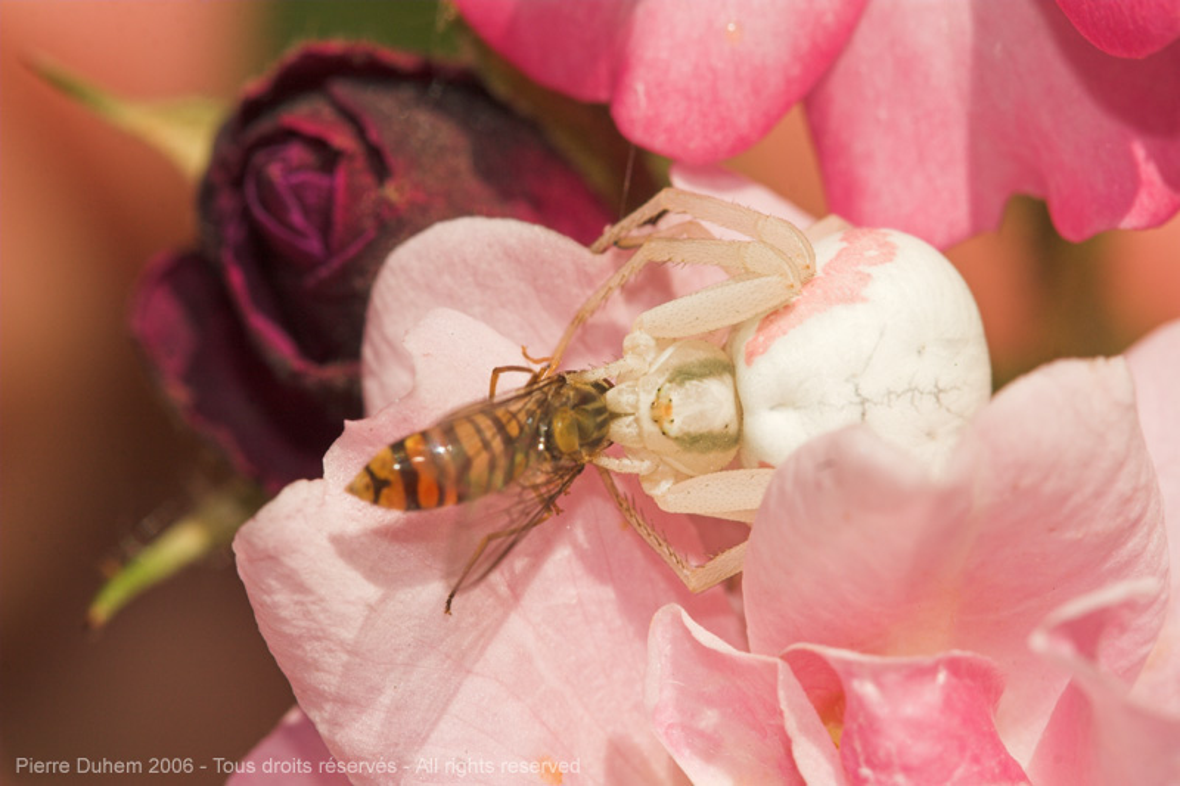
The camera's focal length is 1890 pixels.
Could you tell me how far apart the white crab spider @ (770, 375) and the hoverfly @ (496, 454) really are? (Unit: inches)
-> 0.3 inches
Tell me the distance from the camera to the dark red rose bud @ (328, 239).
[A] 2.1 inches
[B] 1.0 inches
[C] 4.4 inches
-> [A] 2.1 inches
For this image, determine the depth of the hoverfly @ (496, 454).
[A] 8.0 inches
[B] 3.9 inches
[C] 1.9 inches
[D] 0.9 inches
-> [C] 1.9 inches
